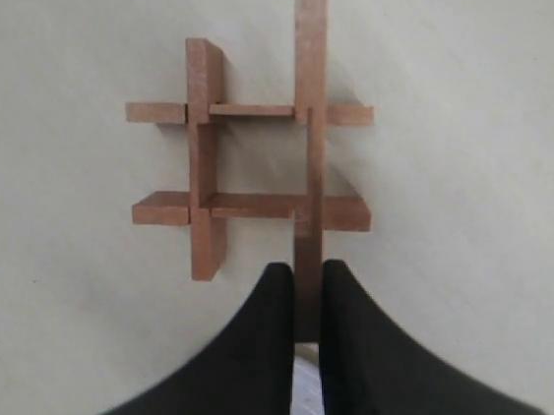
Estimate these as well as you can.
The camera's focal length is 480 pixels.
In this picture, how far from the camera is the spot at pixel (375,356)?
Answer:
approx. 7.4 centimeters
What's the camera's distance to the spot at pixel (258,273)?
Answer:
approx. 18.3 centimeters
What distance separates the spot at pixel (272,258) from the camera?
Answer:
approx. 18.2 centimeters
